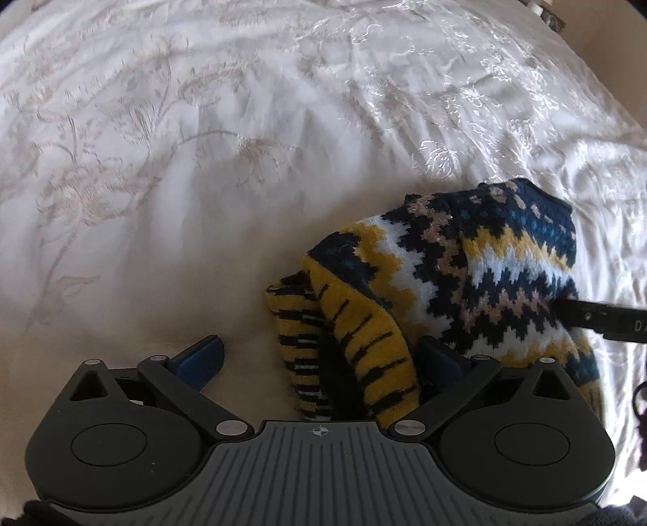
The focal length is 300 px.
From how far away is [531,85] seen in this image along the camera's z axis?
1.020 feet

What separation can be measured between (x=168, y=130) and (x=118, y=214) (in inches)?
2.64

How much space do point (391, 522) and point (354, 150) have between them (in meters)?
0.19

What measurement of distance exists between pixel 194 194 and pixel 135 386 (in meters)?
0.11

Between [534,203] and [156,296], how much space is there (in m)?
0.24

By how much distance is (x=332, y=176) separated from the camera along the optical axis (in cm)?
17.6

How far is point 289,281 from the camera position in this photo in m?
0.15

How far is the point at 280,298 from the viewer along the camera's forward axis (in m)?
0.14

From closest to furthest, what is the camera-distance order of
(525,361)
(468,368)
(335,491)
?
(335,491) → (468,368) → (525,361)

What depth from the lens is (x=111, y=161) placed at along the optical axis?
0.15 m

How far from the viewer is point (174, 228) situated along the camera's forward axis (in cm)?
14.5

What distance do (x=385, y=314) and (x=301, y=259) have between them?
0.171 feet

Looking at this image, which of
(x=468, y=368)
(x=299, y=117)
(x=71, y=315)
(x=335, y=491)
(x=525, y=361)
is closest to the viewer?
(x=335, y=491)

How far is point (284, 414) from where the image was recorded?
5.12 inches

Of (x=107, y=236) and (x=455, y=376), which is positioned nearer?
(x=455, y=376)

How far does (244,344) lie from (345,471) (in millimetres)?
97

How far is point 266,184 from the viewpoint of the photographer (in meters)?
0.17

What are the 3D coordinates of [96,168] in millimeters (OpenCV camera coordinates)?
(-141, -63, 145)

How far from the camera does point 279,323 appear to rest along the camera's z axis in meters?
0.14

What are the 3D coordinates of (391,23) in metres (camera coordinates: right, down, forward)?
(0.092, -0.311, 0.280)

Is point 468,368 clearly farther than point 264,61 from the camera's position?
No

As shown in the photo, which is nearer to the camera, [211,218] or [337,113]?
[211,218]

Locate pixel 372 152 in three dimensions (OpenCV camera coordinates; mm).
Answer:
(36, -78, 190)
